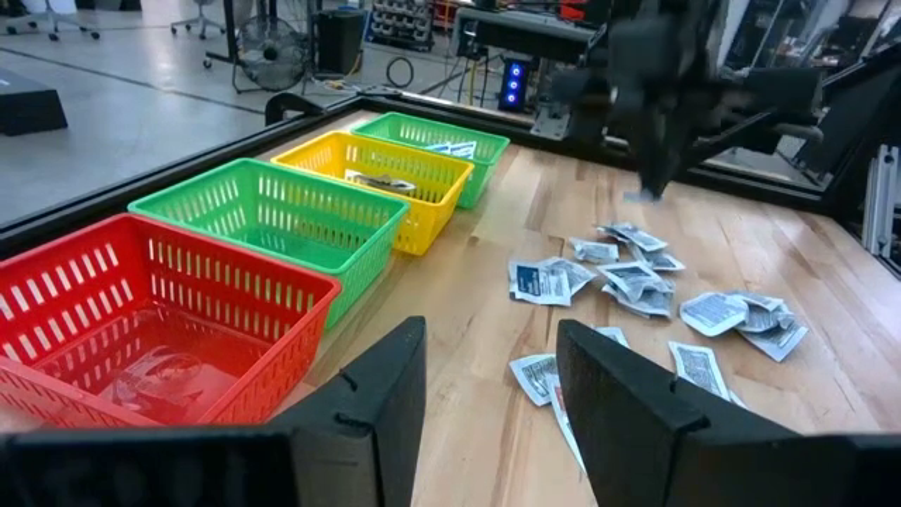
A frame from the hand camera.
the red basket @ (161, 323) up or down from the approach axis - Down
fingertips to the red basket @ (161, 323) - 0.261 m
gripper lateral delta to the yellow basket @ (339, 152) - Left 0.133 m
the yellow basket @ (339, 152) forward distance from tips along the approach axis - 0.393 m
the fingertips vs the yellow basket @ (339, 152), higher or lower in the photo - Lower
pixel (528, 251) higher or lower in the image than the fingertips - Higher
